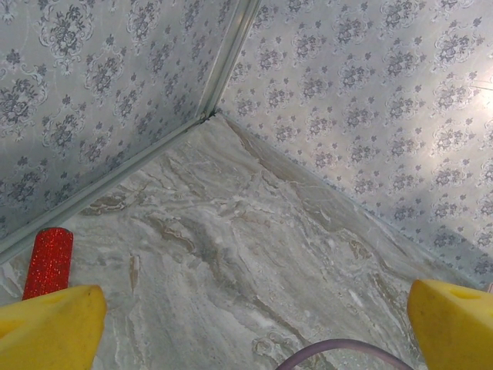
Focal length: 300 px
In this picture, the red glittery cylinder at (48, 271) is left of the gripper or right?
Left.
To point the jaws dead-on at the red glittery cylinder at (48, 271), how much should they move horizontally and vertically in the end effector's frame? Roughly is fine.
22 centimetres left and 15 centimetres down.
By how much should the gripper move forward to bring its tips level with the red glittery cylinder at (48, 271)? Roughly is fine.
18 centimetres.
